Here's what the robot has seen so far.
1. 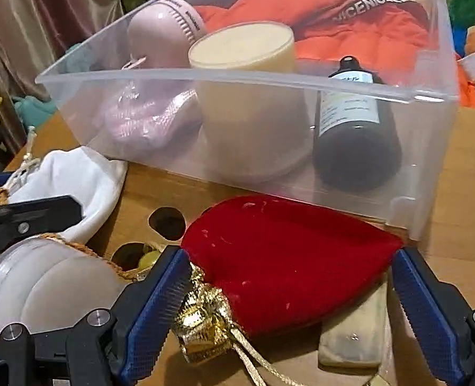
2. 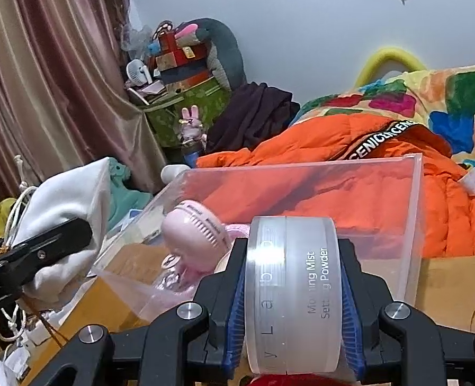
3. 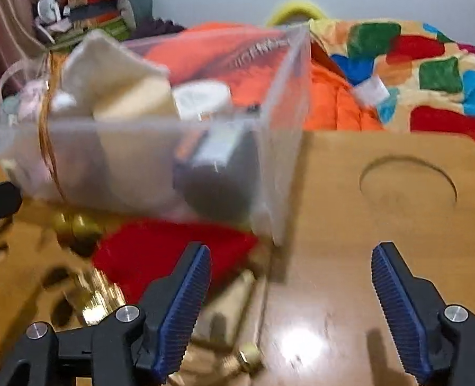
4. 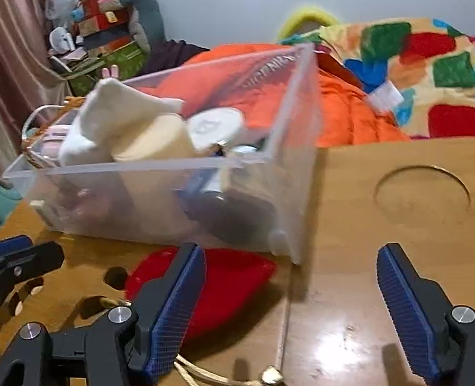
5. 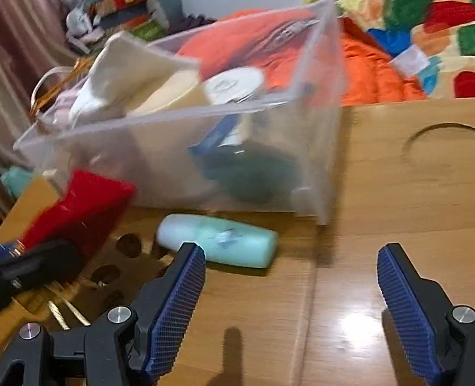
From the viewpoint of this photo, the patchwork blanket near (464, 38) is 48.2 cm away.
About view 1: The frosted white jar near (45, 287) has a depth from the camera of 9.5 cm.
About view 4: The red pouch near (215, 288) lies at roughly 16.3 cm from the camera.
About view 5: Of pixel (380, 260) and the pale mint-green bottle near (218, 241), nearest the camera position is pixel (380, 260).
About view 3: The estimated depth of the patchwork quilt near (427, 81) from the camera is 55.9 cm.
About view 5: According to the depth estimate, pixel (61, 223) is 14.2 cm from the camera.
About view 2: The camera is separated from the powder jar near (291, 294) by 9.4 cm.
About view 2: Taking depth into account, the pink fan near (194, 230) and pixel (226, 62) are 170.7 cm apart.
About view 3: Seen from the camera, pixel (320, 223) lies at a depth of 18.8 cm.
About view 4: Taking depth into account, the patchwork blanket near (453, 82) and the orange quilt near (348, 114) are 35.4 cm apart.
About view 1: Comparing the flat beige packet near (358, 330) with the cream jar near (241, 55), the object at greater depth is the cream jar.
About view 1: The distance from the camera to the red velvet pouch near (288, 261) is 12.0 cm.
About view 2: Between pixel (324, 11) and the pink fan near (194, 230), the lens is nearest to the pink fan near (194, 230).
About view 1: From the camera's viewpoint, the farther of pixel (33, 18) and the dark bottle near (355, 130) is pixel (33, 18).
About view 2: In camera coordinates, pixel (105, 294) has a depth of 35.4 cm.
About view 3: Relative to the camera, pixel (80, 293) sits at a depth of 14.9 cm.
